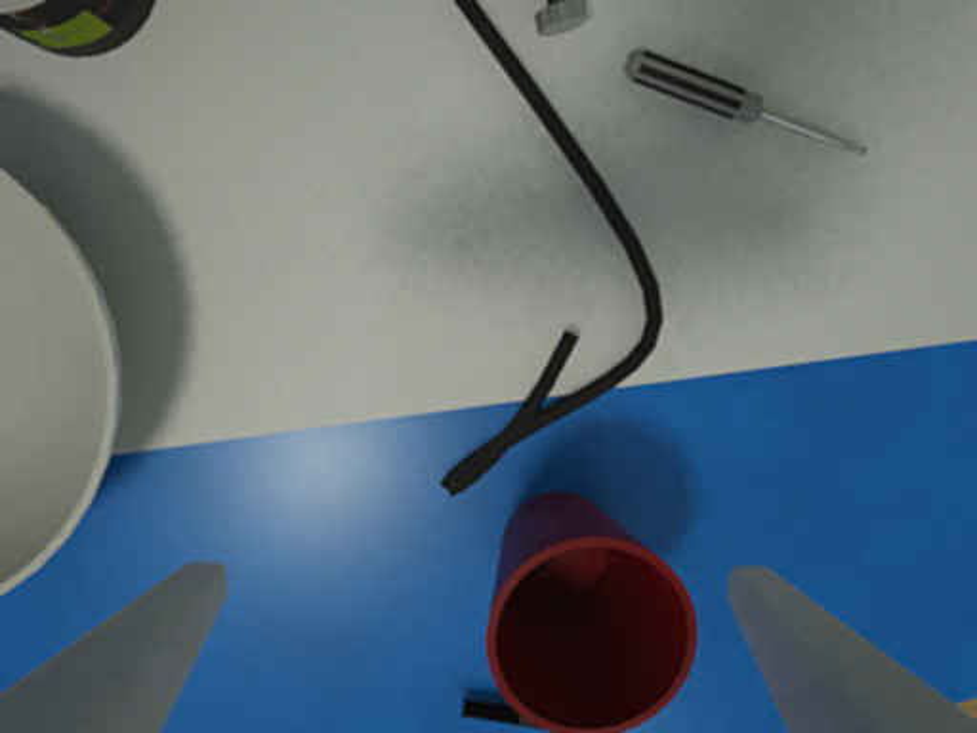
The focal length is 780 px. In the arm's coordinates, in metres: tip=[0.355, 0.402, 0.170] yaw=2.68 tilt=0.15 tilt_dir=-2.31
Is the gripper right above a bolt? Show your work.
Bolt: pixel (495, 712)
Going straight down, the gripper lands at: (462, 402)
Error right in the image: about 0.014 m
Error up in the image: about -0.131 m
Image right, in the arm's axes = (cos(yaw), sin(yaw)) = (cos(2.68), sin(2.68)) = (-0.895, 0.445)
Image up, in the arm's axes = (-sin(yaw), cos(yaw)) = (-0.445, -0.895)
Move = error right * image right + error up * image up = 0.014 * (-0.895, 0.445) + (-0.131) * (-0.445, -0.895) = (0.046, 0.123) m
New position = tip + move = (0.355, 0.402) + (0.046, 0.123) = (0.401, 0.525) m
Length of the move = sqrt(0.046^2 + 0.123^2) = 0.131 m
Lined up (within 0.02 m)? 0.131 >= 0.02, so no
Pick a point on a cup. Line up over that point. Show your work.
Cup: pixel (584, 621)
Going straight down, the gripper lands at: (462, 402)
Error right in the image: about 0.048 m
Error up in the image: about -0.083 m
Image right, in the arm's axes = (cos(yaw), sin(yaw)) = (cos(2.68), sin(2.68)) = (-0.895, 0.445)
Image up, in the arm's axes = (-sin(yaw), cos(yaw)) = (-0.445, -0.895)
Move = error right * image right + error up * image up = 0.048 * (-0.895, 0.445) + (-0.083) * (-0.445, -0.895) = (-0.006, 0.096) m
New position = tip + move = (0.355, 0.402) + (-0.006, 0.096) = (0.349, 0.498) m
Length of the move = sqrt((-0.006)^2 + 0.096^2) = 0.096 m
Lined up before moving (within 0.02 m)? 0.096 >= 0.02, so no
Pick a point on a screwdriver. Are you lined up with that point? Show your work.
Screwdriver: pixel (718, 96)
Going straight down, the gripper lands at: (462, 402)
Error right in the image: about 0.095 m
Error up in the image: about 0.119 m
Image right, in the arm's axes = (cos(yaw), sin(yaw)) = (cos(2.68), sin(2.68)) = (-0.895, 0.445)
Image up, in the arm's axes = (-sin(yaw), cos(yaw)) = (-0.445, -0.895)
Move = error right * image right + error up * image up = 0.095 * (-0.895, 0.445) + 0.119 * (-0.445, -0.895) = (-0.138, -0.064) m
New position = tip + move = (0.355, 0.402) + (-0.138, -0.064) = (0.217, 0.338) m
Length of the move = sqrt((-0.138)^2 + (-0.064)^2) = 0.152 m
Lined up (within 0.02 m)? 0.152 >= 0.02, so no
